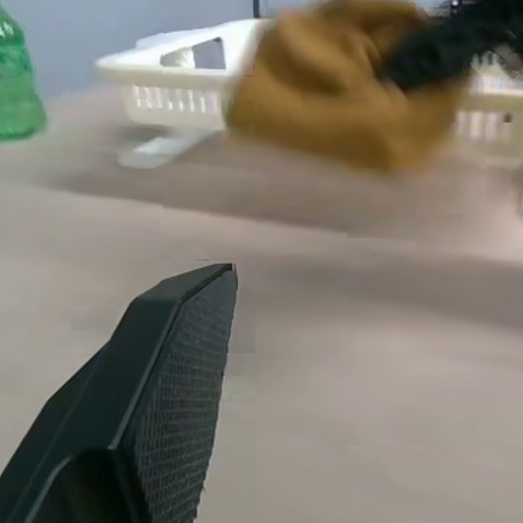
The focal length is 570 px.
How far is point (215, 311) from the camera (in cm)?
8.9
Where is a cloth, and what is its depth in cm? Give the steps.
Position in the image: (310, 97)
Opposite edges: (256, 50), (459, 104)
Size in pixels = sqrt((459 - 256)^2 + (104 - 50)^2) = 210 px
True size: about 8.6 cm
Depth = focal length * true size / size in pixels = 570 * 8.6 / 210 = 23.3 cm
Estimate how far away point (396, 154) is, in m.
0.216
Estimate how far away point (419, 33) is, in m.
0.232
